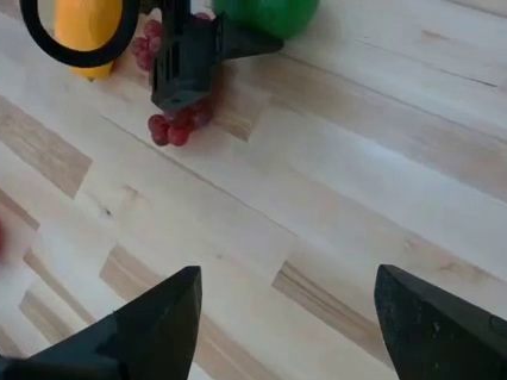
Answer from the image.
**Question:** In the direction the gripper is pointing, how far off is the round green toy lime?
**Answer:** 20 cm

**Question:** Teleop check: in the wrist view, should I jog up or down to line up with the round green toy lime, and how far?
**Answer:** 9 cm up

